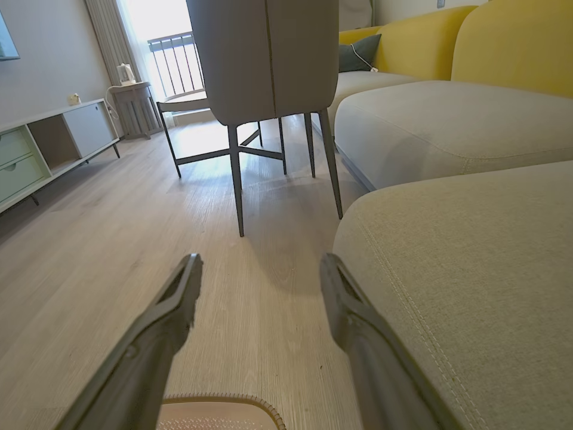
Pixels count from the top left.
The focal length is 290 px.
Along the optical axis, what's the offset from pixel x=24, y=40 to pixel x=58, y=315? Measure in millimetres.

about -1223 millimetres

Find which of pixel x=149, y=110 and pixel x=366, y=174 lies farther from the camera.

pixel x=149, y=110

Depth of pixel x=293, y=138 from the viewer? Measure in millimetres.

about 2228 millimetres

